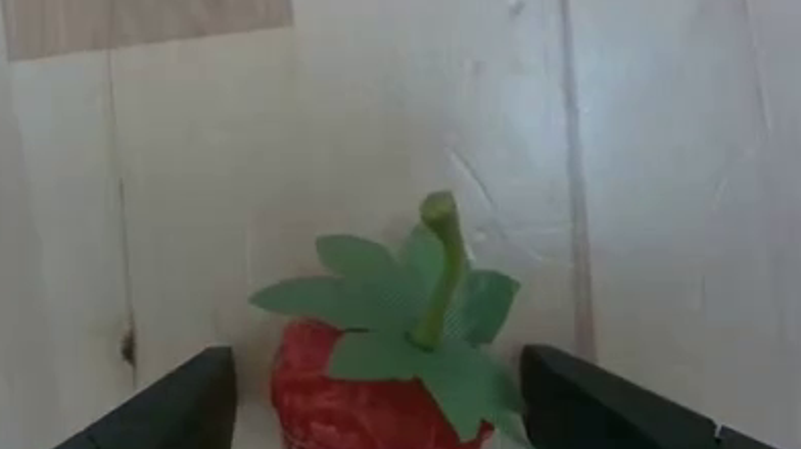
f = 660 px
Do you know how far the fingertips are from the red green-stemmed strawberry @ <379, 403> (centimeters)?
1.6
